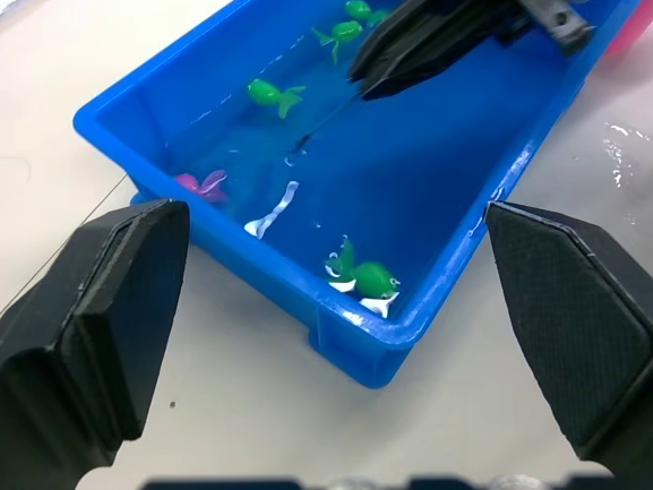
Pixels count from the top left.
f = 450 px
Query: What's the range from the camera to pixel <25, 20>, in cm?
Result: 40.9
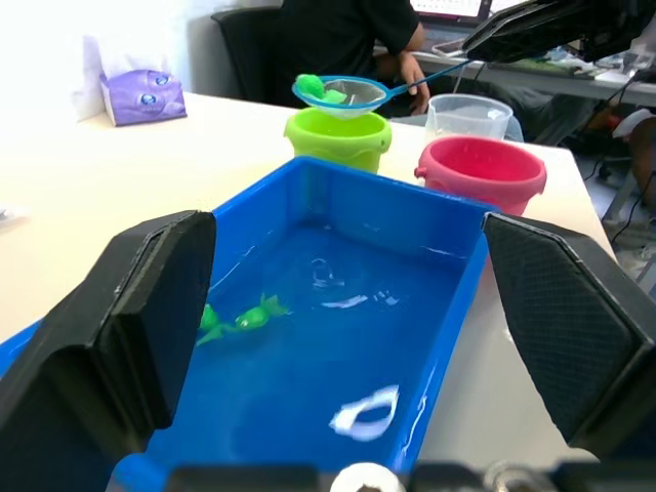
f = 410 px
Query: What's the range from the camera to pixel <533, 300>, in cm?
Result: 7.7
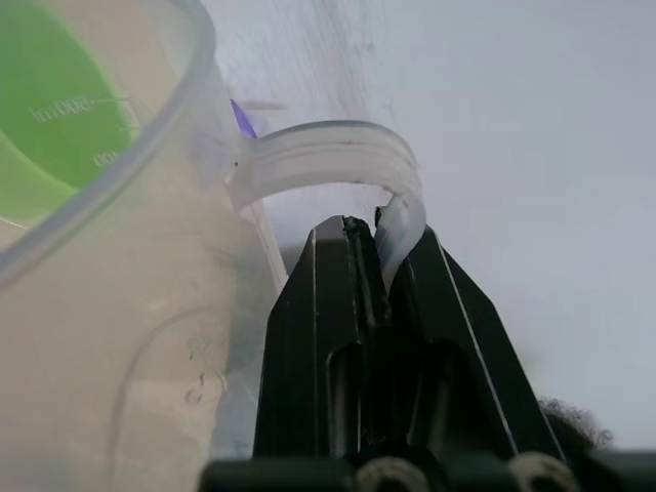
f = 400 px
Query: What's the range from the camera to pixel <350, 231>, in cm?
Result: 7.4
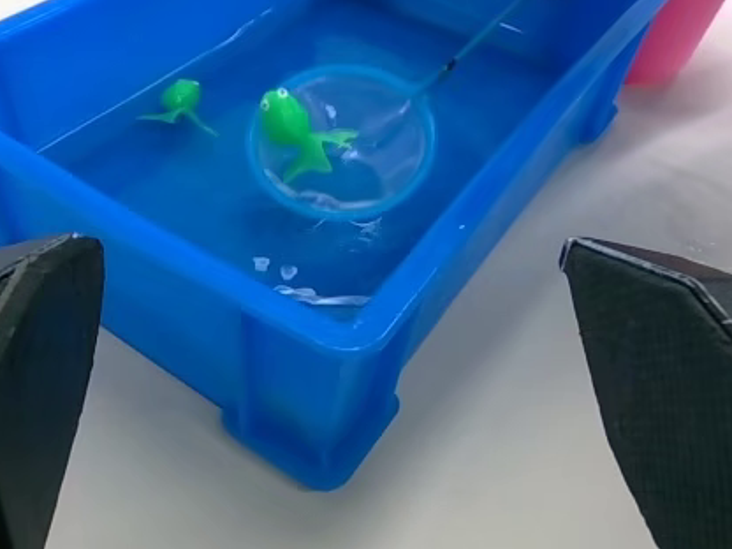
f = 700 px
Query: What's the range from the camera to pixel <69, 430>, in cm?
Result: 7.7
